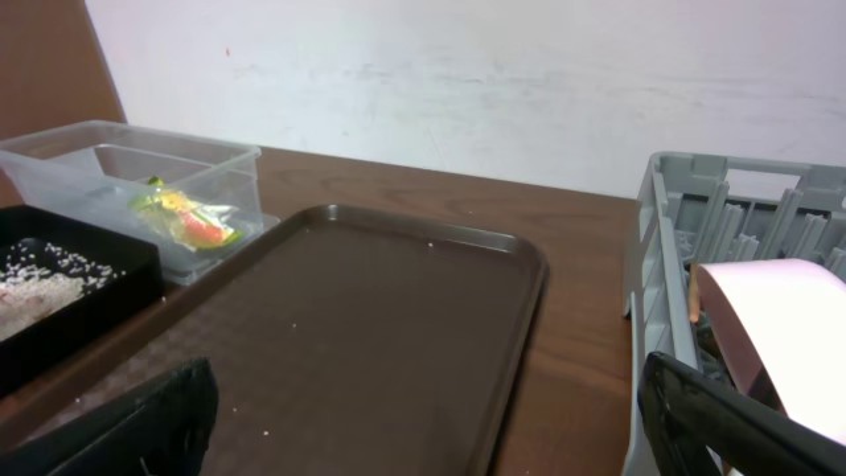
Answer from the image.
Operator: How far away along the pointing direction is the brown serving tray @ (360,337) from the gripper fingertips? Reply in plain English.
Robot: The forward offset of the brown serving tray @ (360,337) from the gripper's fingertips along the gripper's axis is 21.0 cm.
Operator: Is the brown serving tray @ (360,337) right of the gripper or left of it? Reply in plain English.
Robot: From the hand's current position, the brown serving tray @ (360,337) is to the left.
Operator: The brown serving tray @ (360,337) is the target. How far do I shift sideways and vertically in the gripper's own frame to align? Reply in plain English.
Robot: To line the gripper up with the brown serving tray @ (360,337) in its own frame, it should move 4.9 cm left and 14.8 cm down.
